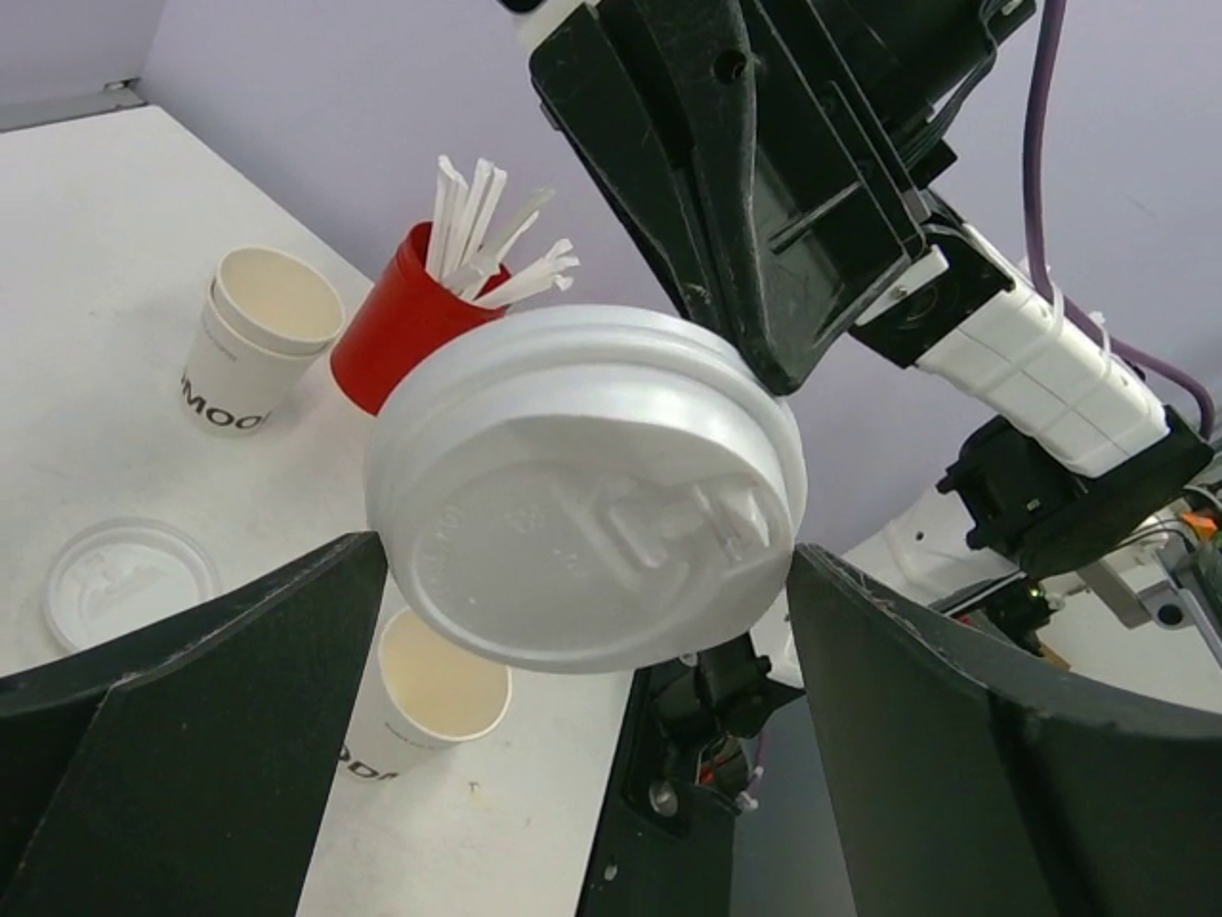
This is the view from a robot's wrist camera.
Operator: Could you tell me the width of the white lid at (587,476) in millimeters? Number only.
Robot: 83
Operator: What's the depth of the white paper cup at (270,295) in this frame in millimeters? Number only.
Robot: 546
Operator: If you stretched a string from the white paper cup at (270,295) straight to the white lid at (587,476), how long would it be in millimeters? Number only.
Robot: 501
